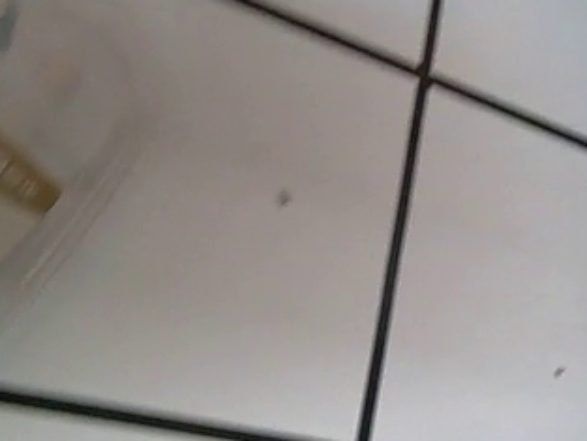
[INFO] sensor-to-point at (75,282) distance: 15.6 centimetres
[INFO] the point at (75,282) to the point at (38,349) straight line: 1.5 centimetres
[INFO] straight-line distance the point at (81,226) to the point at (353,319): 6.7 centimetres
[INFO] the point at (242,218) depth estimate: 17.3 centimetres
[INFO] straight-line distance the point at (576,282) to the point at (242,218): 10.2 centimetres
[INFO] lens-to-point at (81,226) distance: 15.4 centimetres
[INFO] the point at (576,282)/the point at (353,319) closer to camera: the point at (353,319)
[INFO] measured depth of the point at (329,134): 18.5 centimetres
